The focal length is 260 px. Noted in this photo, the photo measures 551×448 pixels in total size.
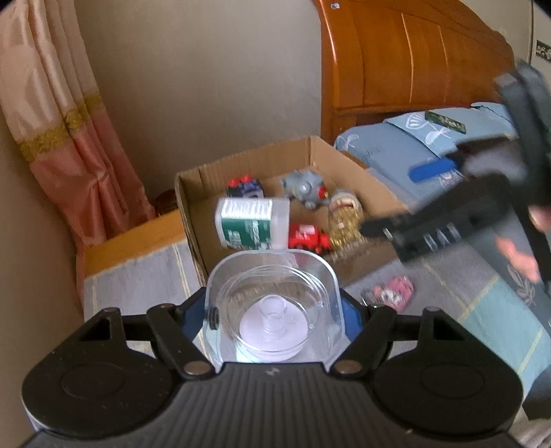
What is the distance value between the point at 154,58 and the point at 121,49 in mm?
122

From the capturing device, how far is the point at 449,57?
0.743 meters

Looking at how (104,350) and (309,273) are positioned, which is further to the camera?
(309,273)

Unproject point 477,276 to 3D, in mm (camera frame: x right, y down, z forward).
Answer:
(300, 66, 284)

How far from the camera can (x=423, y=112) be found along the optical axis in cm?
74.3

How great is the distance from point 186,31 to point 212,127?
1.207 feet

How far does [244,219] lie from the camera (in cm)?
28.1

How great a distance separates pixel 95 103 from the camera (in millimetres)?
469

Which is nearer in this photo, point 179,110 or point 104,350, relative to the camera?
point 104,350

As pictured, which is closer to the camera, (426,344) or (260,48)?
(426,344)

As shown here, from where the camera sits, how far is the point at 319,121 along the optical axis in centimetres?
99.3

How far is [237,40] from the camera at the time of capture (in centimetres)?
66.5

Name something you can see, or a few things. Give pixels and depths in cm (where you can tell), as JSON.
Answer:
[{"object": "wooden headboard", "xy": [396, 69], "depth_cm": 72.2}, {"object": "capsule bottle", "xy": [344, 221], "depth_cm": 30.7}, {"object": "cardboard box", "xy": [193, 200], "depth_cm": 41.0}, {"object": "clear square plastic container", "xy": [269, 272]}, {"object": "pink keychain", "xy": [393, 291], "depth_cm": 26.5}]

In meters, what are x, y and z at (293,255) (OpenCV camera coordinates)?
(0.012, 0.013, 0.143)

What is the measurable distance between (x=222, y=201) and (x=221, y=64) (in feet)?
2.189

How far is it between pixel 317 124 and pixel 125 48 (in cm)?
79.9

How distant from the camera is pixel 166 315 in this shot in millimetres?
88

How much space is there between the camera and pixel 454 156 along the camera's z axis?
0.619 feet
